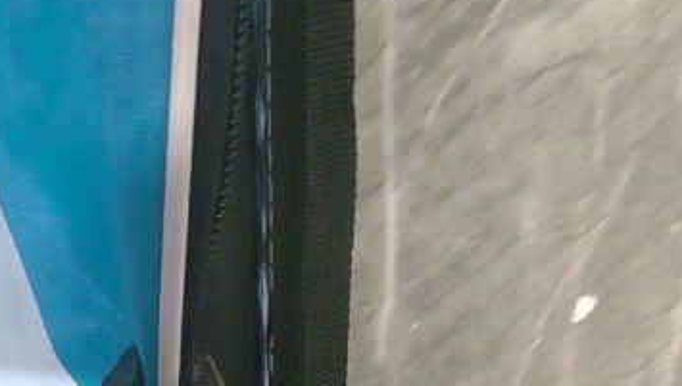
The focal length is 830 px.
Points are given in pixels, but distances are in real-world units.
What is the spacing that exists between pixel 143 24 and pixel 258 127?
5.3 cm

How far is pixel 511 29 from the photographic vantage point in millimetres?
254

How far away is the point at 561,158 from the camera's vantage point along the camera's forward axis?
0.916 feet

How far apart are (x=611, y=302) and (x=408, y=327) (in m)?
0.08

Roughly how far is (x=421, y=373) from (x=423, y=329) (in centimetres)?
1.7

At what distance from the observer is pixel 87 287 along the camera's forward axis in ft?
0.58

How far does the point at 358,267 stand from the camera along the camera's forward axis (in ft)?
0.84

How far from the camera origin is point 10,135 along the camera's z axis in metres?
0.17

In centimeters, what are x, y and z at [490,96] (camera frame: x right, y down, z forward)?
(4.3, -2.8, 25.9)

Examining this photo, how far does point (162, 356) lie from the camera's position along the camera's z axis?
12.0cm

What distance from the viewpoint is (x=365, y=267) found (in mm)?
256

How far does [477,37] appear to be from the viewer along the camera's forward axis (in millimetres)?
250

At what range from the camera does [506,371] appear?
0.985ft

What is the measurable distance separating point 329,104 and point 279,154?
0.02m

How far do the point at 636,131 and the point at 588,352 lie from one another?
8.2 cm

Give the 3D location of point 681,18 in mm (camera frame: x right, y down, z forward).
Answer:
(104, -53, 283)

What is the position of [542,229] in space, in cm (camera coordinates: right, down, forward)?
(6.5, 1.3, 28.6)
